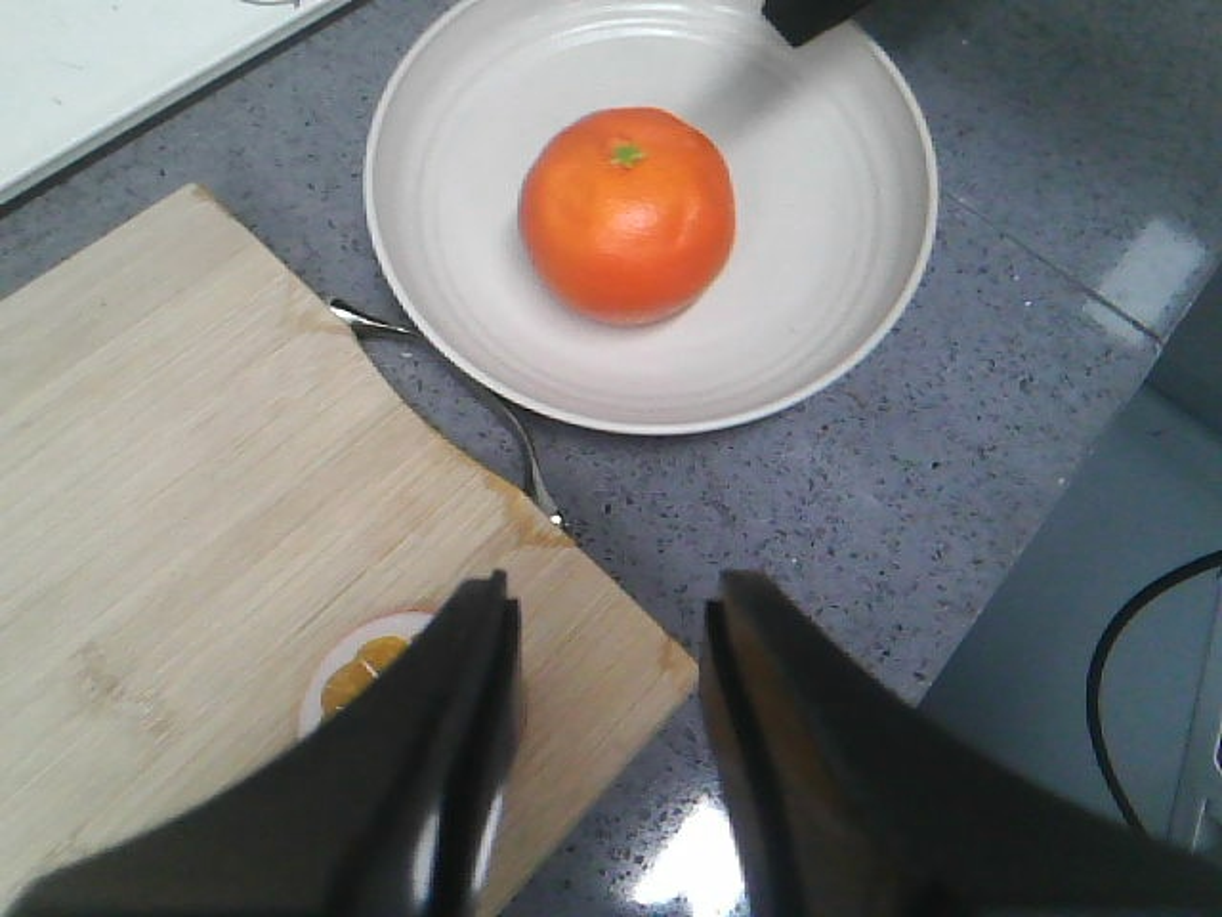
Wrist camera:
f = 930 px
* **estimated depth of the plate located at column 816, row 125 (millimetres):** 384
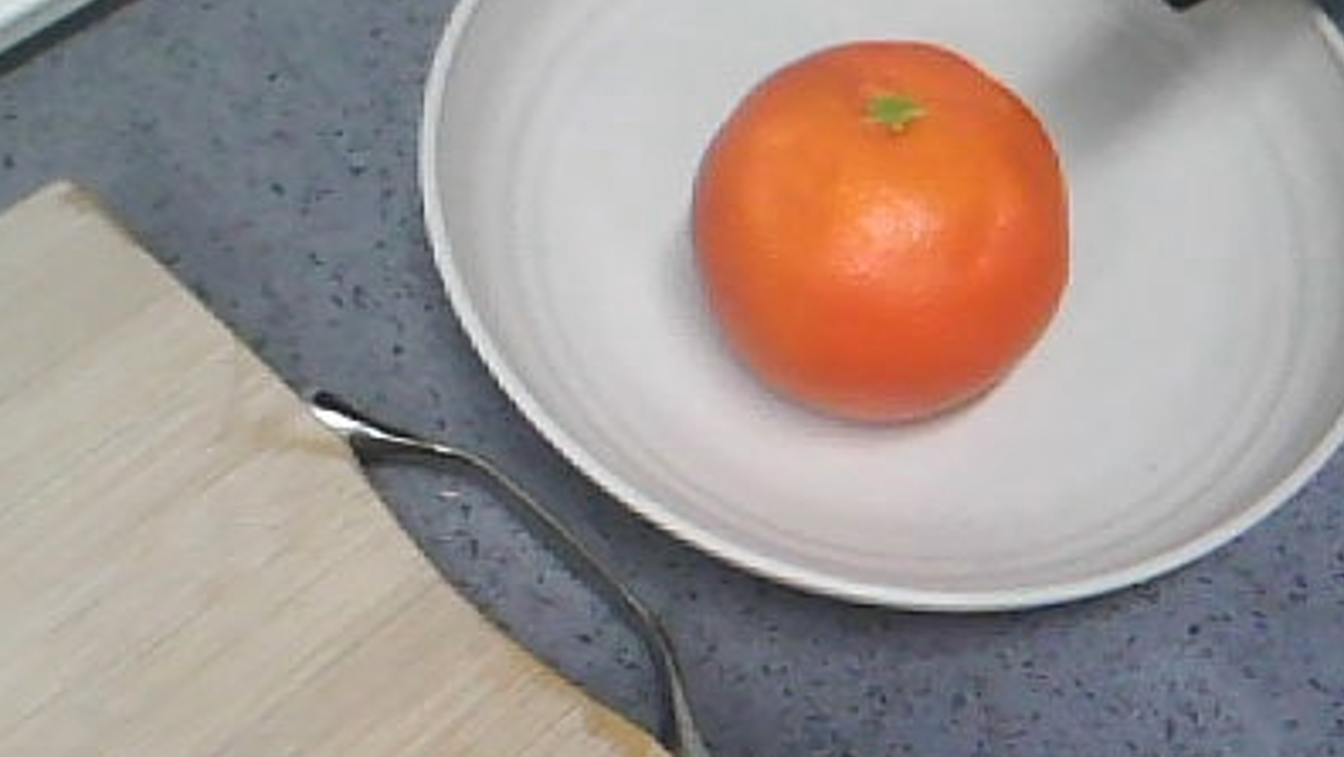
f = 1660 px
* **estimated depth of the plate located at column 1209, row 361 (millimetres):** 354
